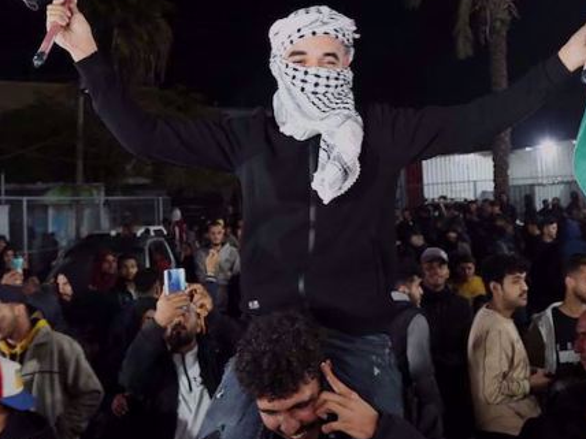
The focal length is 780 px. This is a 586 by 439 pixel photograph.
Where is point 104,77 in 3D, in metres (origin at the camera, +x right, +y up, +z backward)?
(-0.67, 0.50, -2.82)

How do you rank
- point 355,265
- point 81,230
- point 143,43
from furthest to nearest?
point 143,43 > point 81,230 > point 355,265

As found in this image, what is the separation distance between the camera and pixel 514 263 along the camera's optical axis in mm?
4867

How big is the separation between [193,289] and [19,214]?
1405 centimetres

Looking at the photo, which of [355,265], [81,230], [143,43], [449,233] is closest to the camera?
[355,265]

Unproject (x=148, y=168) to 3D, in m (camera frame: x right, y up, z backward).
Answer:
(-5.69, 1.99, -31.20)

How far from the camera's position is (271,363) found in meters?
2.26

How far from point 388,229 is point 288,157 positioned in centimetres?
43

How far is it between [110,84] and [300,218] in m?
0.86

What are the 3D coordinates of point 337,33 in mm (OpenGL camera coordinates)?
(159, 652, -2752)

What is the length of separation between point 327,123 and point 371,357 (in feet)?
2.59

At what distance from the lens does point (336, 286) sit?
2.55 metres

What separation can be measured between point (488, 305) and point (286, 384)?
118 inches

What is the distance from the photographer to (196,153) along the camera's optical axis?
280cm

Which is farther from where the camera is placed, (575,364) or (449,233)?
(449,233)

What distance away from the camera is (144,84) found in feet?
100

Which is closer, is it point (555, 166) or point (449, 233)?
point (449, 233)

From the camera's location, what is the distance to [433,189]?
35.1m

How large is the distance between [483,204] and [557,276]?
1031cm

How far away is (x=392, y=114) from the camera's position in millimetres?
2808

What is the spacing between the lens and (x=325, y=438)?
2.59 metres

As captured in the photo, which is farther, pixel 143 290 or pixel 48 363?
pixel 143 290

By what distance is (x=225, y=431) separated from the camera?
8.27 feet
